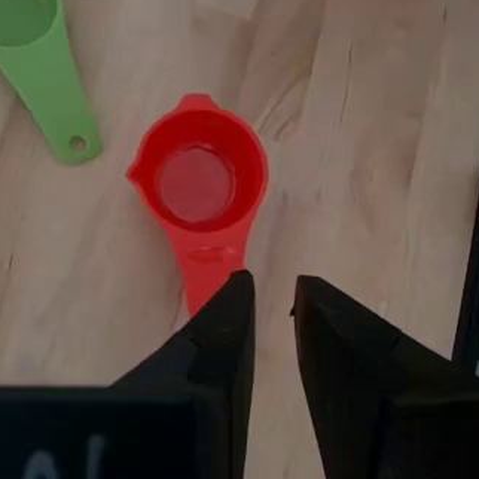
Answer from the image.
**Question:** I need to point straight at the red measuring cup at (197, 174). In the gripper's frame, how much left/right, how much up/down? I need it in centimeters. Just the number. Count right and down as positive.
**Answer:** -3.8, 2.7

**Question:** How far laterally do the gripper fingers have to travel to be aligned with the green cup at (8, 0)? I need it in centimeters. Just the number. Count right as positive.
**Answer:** -15.7

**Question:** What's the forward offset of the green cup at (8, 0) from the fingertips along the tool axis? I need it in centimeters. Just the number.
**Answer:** 23.4

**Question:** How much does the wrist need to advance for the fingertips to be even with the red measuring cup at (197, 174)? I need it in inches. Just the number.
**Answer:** 8.3

